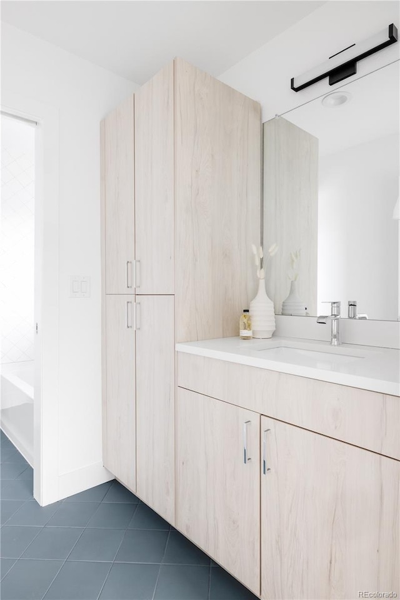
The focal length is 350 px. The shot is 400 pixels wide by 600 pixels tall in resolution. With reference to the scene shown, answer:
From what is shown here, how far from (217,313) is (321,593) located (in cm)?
108

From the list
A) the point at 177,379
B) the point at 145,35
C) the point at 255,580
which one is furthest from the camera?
the point at 145,35

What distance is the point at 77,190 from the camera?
2.02 m

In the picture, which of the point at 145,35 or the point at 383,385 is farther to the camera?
the point at 145,35

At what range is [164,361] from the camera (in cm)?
162

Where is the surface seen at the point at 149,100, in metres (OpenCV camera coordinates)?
(-0.24, -0.96, 1.69)

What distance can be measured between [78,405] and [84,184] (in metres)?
1.29

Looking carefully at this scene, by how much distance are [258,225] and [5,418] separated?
2.42 meters

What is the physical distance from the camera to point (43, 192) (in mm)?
1891

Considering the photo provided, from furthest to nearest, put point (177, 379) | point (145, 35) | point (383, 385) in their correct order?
point (145, 35) > point (177, 379) > point (383, 385)

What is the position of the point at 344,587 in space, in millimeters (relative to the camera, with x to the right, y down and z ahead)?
(396, 788, 959)

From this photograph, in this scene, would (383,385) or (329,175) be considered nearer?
(383,385)

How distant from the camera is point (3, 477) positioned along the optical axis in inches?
84.0

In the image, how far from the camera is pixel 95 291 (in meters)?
2.10

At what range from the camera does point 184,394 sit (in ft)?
4.91

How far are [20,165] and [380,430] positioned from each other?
11.9 feet

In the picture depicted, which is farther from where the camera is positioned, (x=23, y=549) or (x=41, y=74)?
(x=41, y=74)

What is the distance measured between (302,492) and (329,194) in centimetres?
127

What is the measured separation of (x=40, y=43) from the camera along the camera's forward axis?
73.8 inches

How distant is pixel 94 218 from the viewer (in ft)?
6.88

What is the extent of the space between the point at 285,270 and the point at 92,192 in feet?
4.00

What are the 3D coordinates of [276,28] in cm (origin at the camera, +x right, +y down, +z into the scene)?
(39, -140, 180)

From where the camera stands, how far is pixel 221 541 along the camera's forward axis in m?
1.33
